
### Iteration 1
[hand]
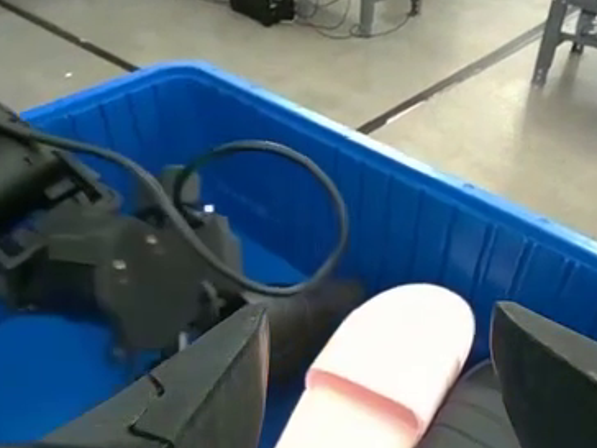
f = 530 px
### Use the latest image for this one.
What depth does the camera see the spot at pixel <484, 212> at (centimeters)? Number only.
40.3

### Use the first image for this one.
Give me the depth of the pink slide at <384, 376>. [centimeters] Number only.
38.2


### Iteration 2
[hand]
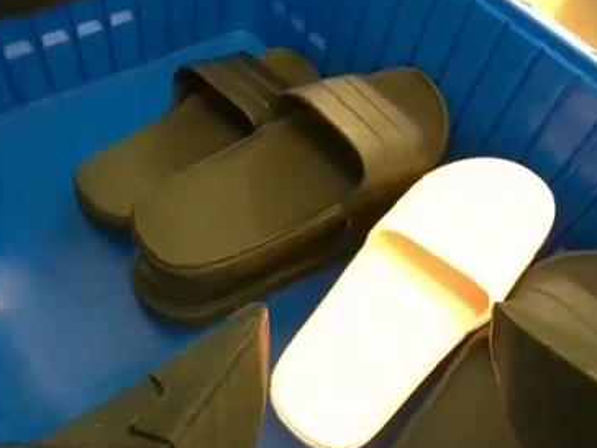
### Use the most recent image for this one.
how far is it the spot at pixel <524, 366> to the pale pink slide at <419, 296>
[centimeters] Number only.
26.3

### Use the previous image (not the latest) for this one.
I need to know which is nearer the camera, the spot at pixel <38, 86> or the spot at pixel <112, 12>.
spot at pixel <38, 86>

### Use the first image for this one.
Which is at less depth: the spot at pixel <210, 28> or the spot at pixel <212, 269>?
spot at pixel <212, 269>

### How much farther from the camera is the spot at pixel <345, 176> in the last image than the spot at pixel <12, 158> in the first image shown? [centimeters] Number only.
7.1

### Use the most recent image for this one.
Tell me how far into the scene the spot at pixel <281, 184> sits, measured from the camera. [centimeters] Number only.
38.1

